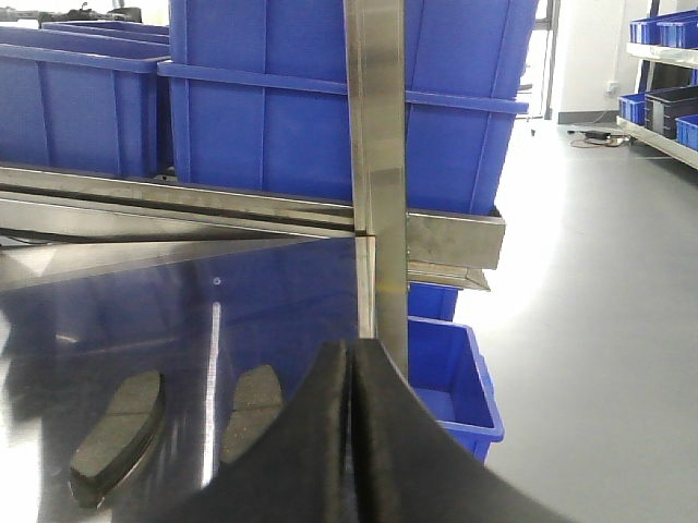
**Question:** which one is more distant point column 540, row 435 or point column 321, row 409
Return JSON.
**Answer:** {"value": "point column 540, row 435"}

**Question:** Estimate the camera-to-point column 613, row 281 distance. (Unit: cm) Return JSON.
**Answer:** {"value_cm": 230.9}

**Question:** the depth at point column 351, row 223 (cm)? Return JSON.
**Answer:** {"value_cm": 69.3}

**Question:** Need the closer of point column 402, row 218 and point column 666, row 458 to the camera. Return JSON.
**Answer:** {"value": "point column 402, row 218"}

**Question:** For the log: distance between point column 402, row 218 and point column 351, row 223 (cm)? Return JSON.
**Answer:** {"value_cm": 8.0}

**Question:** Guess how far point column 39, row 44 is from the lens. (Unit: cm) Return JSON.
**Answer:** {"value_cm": 90.8}

